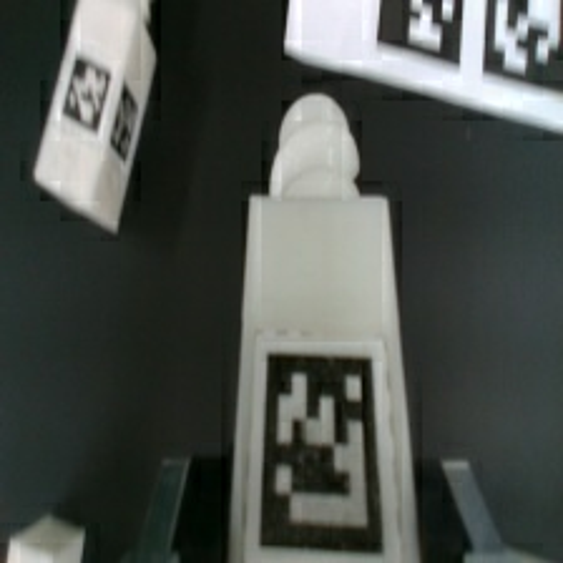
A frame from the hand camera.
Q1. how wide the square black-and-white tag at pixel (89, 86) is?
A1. 1.8 cm

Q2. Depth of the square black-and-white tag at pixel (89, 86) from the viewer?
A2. 19.9 cm

